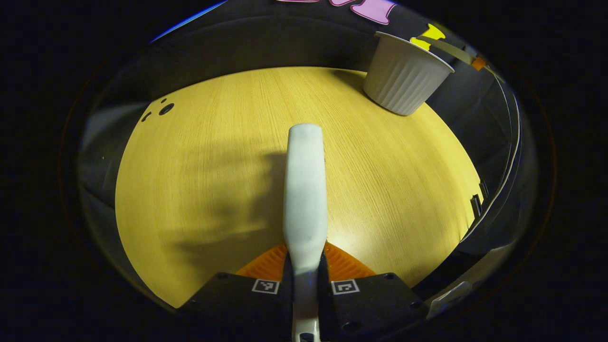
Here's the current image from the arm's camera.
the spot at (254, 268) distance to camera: 8.3 cm
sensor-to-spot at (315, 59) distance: 30.2 cm
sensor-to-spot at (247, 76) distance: 28.4 cm
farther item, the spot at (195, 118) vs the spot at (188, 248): the spot at (195, 118)
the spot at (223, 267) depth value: 12.7 cm
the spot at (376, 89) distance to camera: 26.2 cm
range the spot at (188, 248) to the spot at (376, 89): 46.4 cm
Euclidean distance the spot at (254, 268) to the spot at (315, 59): 48.9 cm
